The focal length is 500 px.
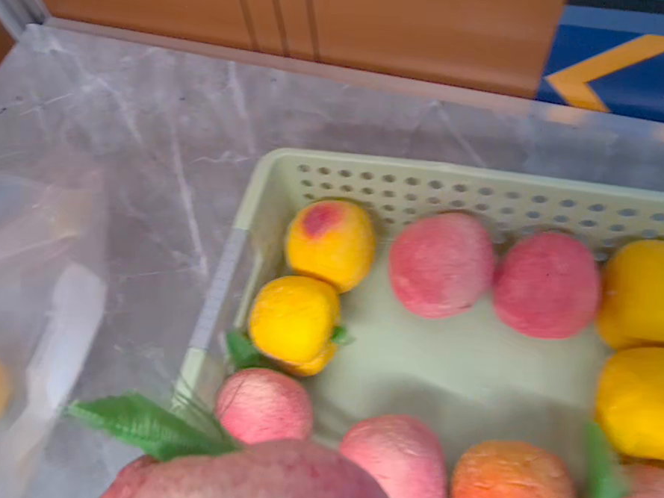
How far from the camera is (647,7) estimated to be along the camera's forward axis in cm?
38.7

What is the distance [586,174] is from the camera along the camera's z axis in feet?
1.369

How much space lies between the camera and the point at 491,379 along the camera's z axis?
35.0 centimetres

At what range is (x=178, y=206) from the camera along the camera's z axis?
447 millimetres

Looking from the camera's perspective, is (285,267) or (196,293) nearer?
(285,267)

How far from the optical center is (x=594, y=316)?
353mm

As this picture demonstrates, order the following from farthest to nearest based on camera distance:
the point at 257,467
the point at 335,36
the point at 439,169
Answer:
the point at 335,36 > the point at 439,169 > the point at 257,467

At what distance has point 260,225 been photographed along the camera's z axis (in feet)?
1.116

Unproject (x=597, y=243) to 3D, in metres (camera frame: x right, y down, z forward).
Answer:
(0.162, -0.002, 0.352)

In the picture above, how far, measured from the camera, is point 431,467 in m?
0.286

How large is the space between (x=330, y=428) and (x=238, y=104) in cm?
30.2

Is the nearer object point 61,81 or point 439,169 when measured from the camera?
point 439,169

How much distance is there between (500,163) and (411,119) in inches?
3.25

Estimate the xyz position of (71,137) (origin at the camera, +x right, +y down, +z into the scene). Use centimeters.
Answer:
(-27.9, -11.1, 50.0)

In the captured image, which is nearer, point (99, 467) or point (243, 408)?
point (243, 408)

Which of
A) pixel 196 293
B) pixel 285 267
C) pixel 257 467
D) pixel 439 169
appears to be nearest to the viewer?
pixel 257 467

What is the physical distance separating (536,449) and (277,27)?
414mm

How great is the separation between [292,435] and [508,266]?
0.167m

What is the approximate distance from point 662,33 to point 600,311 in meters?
0.194

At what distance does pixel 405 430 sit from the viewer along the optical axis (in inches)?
11.64

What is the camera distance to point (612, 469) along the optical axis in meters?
0.280

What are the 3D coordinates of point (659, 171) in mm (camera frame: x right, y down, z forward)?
(229, -51, 413)

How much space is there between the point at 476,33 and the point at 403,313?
0.745ft
